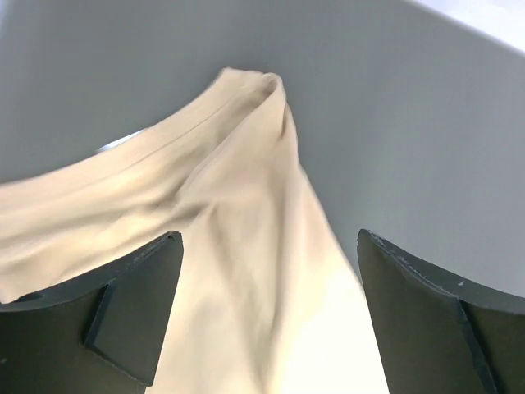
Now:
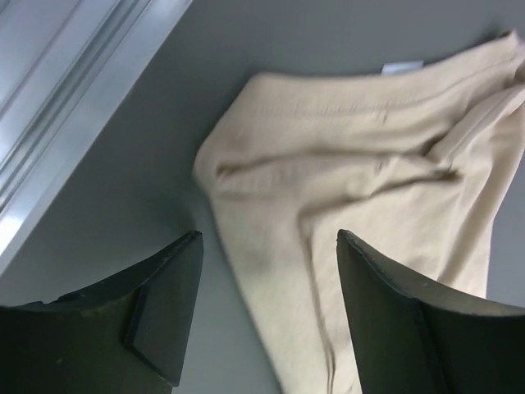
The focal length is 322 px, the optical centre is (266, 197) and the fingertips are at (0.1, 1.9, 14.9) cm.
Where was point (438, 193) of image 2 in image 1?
[187, 229]
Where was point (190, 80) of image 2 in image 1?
out of view
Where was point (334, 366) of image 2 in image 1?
out of view
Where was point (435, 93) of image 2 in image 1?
[165, 146]
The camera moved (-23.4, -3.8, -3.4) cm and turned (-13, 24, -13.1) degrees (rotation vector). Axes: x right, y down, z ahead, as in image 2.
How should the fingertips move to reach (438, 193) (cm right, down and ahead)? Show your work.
In image 1: (187, 229)
Lens distortion: small
With the camera's turn undone = (187, 229) rotated by (13, -24, 13.1) degrees = (18, 112)
Shift in x = 18 - 438 = -420 px
Pixels from centre = 18 - 266 = -248 px
Depth = (focal length * move right - pixels from centre * move ahead) / shift = (322 * (-23.4) - (-248) * (-3.4)) / (-420) = (-7534.8 - 843.2) / (-420) = -8378 / (-420) = 19.9 cm
Right of the camera = (x - centre x) * depth / focal length = (438 - 266) * 19.9 / 322 = 10.6 cm
Down from the camera = (y - centre y) * depth / focal length = (193 - 197) * 19.9 / 322 = -0.2 cm
From the fingertips = (right, down, depth) - fingertips = (10.6, -0.2, 19.9) - (0.1, 1.9, 14.9) = (10.5, -2.1, 5.0) cm
Between the fingers? no
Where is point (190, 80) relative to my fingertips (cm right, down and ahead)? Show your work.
In image 1: out of view, so can't triangulate
Depth by eye ~ 13.0 cm
Right of the camera = (x - centre x) * depth / focal length = (190 - 266) * 13.0 / 322 = -3.1 cm
Down from the camera = (y - centre y) * depth / focal length = (80 - 197) * 13.0 / 322 = -4.7 cm
From the fingertips = (right, down, depth) - fingertips = (-3.1, -4.7, 13.0) - (0.1, 1.9, 14.9) = (-3.2, -6.6, -1.9) cm
Between the fingers? no
